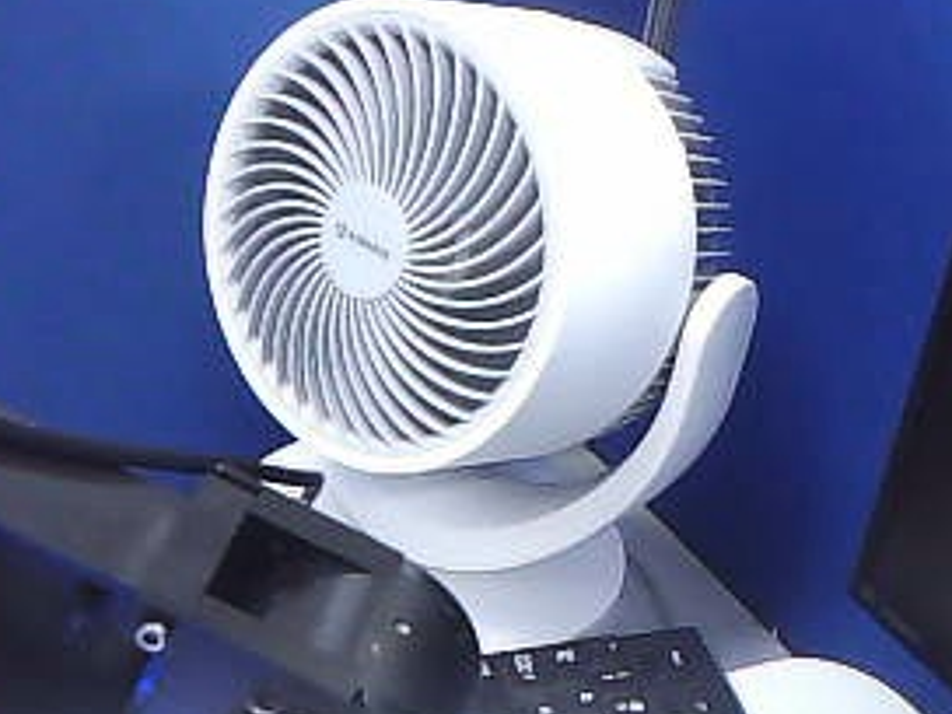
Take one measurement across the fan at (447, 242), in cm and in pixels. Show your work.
Actual size ~ 25.1 cm
Endpoints: (249, 74), (695, 453)
Size in pixels = sqrt((695 - 249)**2 + (453 - 74)**2) = 585 px
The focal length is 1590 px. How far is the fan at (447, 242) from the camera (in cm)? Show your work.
Depth = focal length * actual size / size in pixels = 1590 * 25.1 / 585 = 68.2 cm
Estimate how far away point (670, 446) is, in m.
0.705
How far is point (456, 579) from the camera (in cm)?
78.6
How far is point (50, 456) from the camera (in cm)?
28.8
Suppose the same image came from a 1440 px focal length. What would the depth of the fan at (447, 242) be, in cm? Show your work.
Depth = focal length * actual size / size in pixels = 1440 * 25.1 / 585 = 61.8 cm
